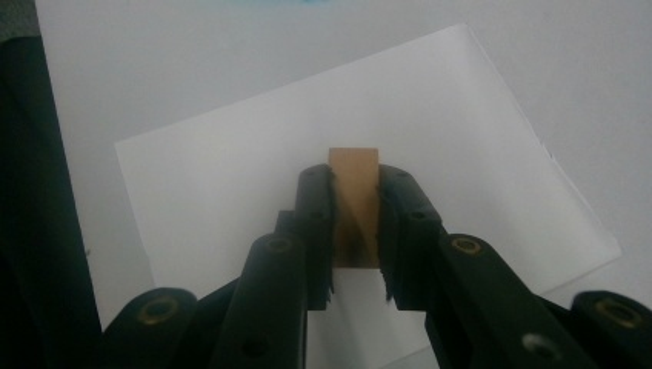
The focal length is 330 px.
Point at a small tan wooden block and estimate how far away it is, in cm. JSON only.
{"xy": [351, 162], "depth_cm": 10.0}
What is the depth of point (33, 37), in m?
0.134
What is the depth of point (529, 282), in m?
0.115
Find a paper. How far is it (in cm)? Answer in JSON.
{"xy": [417, 102], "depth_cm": 12.9}
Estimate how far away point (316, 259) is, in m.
0.080
